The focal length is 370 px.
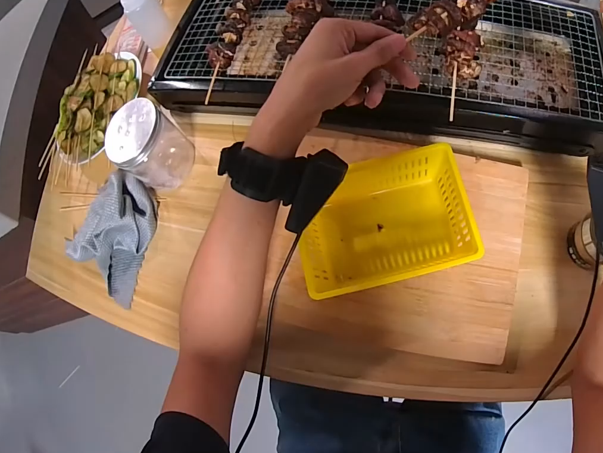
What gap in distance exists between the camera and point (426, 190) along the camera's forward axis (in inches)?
14.27

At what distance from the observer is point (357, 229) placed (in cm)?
37.4

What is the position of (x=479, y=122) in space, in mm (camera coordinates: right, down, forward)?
(205, -121, 379)

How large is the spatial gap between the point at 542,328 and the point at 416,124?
27.5 centimetres

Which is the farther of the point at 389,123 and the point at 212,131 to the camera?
the point at 212,131

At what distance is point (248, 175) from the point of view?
0.275 metres

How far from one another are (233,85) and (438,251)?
0.301 metres

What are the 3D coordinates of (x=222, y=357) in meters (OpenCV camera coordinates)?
(-0.080, 0.120, 0.323)

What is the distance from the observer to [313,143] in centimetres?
41.2

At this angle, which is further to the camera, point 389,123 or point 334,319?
point 389,123

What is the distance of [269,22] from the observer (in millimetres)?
493

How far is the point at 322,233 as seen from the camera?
1.245ft

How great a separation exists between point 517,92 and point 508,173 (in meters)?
0.117

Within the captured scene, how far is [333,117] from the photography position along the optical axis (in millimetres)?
421

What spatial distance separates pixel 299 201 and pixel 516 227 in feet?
0.738

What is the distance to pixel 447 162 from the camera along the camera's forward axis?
31.9cm

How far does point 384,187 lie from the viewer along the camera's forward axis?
0.367 metres

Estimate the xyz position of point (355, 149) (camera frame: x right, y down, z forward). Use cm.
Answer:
(5.9, -8.6, 40.0)

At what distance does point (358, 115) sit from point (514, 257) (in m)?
0.242

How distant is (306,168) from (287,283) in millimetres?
146
